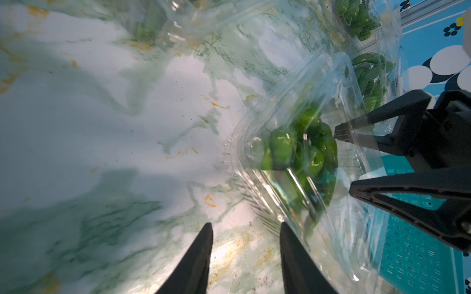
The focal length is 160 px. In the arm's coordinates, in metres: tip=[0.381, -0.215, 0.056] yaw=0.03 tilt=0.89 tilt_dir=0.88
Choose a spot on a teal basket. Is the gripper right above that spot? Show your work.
Teal basket: pixel (421, 263)
Spot straight below the gripper: (208, 214)
Gap right in the image ≈ 0.317 m
Gap up in the image ≈ -0.105 m
Image right, in the arm's axes = (cos(yaw), sin(yaw)) = (cos(0.03), sin(0.03)) = (1.000, 0.030)
Image up, in the arm's axes = (-sin(yaw), cos(yaw)) = (-0.030, 1.000)
Move = gap right × image right + gap up × image up = 0.317 × (1.000, 0.030) + (-0.105) × (-0.030, 1.000) = (0.320, -0.095) m
Target = tip + move = (0.381, -0.215) + (0.320, -0.095) = (0.701, -0.310) m
Distance to move = √(0.320² + (-0.095)²) = 0.334 m
Lined up (within 0.02 m)? 0.334 ≥ 0.02, so no
